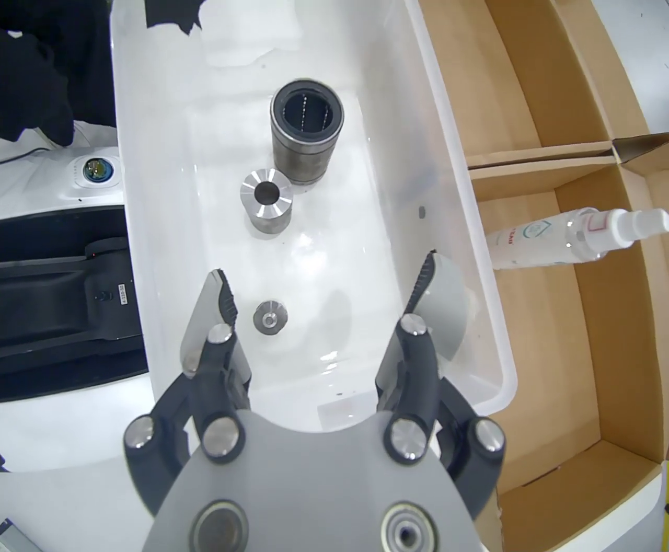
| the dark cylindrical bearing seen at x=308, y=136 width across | 4.8 cm |
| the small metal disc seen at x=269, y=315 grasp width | 2.5 cm |
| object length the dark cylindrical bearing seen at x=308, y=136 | 7.9 cm |
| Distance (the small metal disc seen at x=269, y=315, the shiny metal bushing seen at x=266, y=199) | 8.7 cm |
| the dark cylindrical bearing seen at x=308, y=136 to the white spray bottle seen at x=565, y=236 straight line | 19.7 cm |
